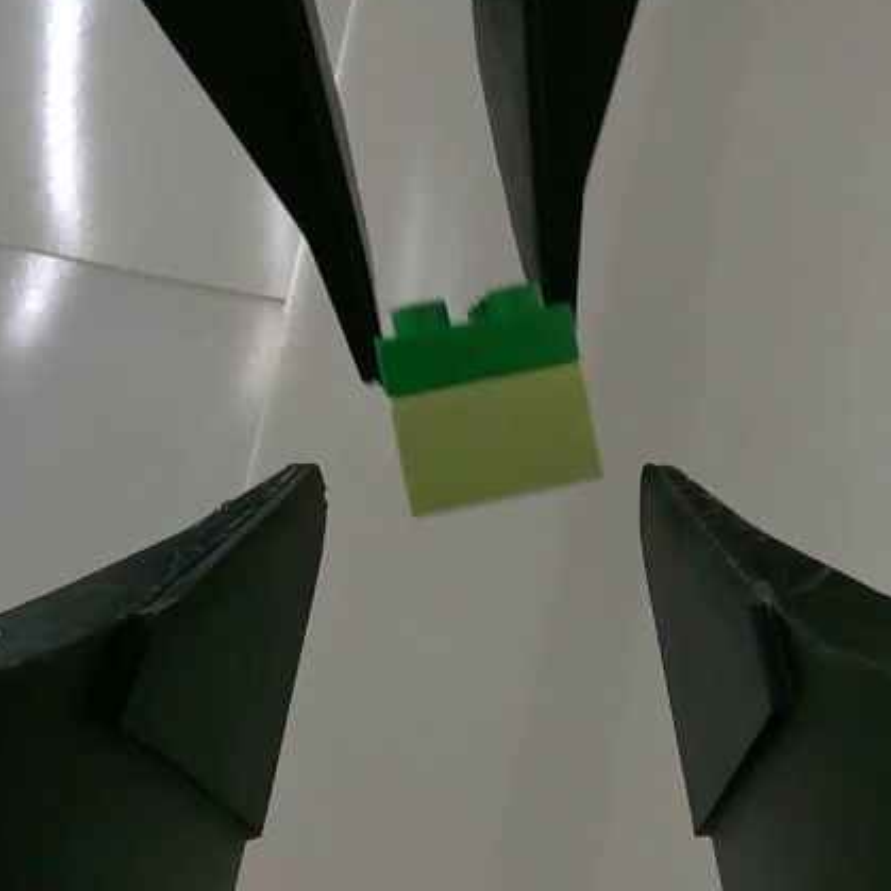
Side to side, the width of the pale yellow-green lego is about two centimetres.
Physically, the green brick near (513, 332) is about three centimetres in length.
